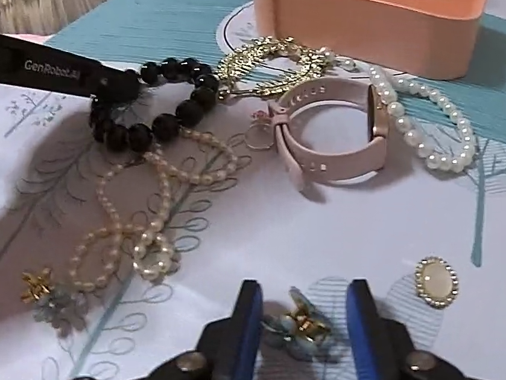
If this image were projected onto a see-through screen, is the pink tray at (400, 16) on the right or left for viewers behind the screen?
left
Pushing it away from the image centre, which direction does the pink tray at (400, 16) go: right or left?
right
